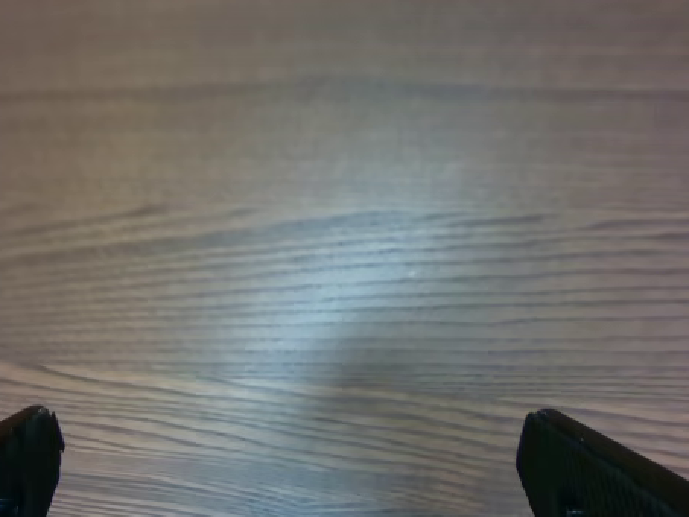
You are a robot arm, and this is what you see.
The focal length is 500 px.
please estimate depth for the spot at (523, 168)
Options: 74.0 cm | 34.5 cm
34.5 cm

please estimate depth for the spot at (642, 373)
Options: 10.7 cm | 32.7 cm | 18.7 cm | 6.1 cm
32.7 cm

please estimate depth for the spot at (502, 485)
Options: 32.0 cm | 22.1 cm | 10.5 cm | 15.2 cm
32.0 cm

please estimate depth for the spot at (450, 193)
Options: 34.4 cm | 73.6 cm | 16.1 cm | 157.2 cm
34.4 cm

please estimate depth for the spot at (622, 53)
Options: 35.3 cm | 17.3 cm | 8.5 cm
35.3 cm

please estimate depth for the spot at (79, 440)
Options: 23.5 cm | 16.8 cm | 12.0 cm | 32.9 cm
32.9 cm

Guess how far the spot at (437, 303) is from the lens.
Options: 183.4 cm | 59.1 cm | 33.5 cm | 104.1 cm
33.5 cm

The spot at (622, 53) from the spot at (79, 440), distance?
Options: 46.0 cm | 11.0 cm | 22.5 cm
46.0 cm

